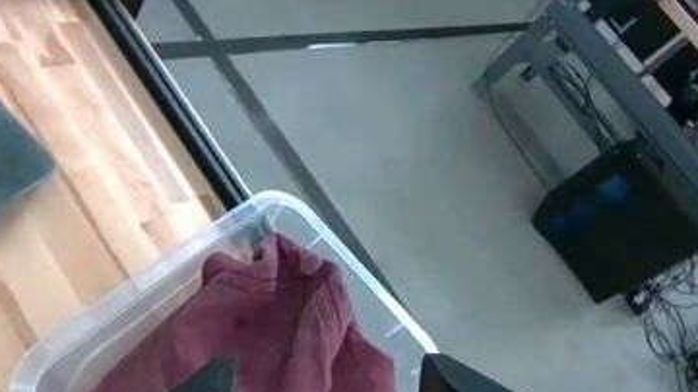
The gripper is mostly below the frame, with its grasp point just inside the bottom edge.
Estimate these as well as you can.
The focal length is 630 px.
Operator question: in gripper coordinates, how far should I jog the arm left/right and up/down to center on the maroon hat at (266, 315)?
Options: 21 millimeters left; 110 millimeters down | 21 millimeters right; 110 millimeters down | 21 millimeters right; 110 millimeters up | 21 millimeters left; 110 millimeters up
21 millimeters left; 110 millimeters down
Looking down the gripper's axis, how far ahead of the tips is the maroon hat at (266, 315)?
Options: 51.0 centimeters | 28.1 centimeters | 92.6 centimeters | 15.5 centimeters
28.1 centimeters
